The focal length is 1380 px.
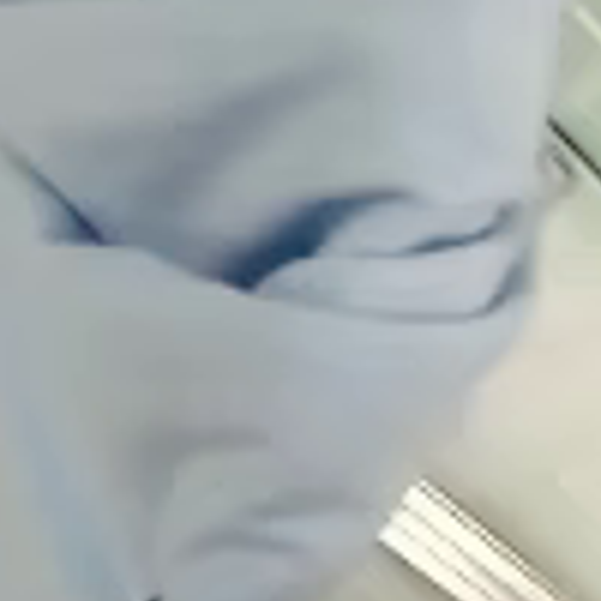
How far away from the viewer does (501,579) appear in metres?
0.459

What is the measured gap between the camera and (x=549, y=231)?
428 millimetres

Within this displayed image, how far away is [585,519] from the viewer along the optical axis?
46.2 cm

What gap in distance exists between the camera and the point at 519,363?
1.444 ft

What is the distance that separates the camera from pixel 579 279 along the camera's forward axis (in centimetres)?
43.6

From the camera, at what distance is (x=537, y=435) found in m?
0.449

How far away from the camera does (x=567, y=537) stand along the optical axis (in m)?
0.463

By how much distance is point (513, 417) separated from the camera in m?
0.446

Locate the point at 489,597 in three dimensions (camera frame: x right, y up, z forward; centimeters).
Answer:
(6.3, -9.9, 46.0)

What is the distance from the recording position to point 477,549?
0.453m
